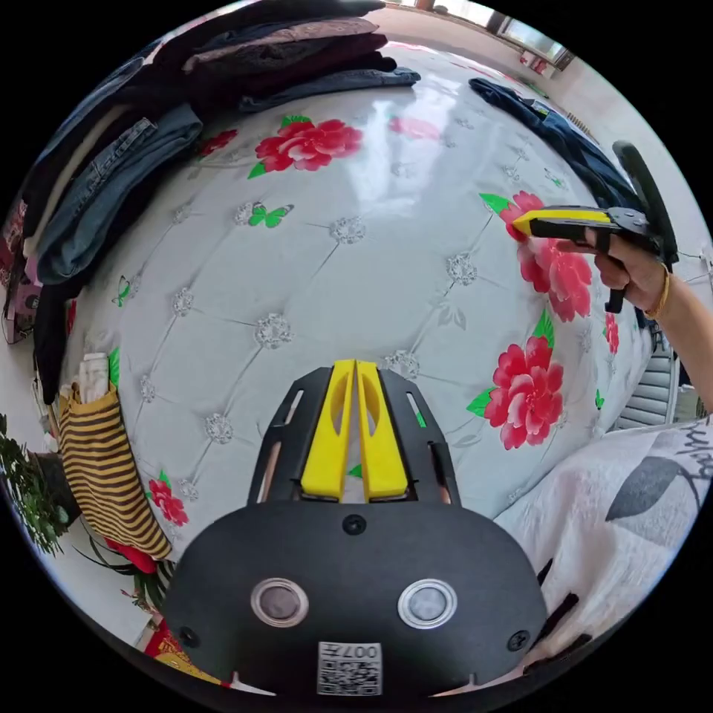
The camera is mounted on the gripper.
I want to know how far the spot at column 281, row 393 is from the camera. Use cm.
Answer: 17.3
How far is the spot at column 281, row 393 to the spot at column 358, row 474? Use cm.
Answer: 9.8
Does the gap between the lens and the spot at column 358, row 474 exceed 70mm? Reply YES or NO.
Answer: YES.
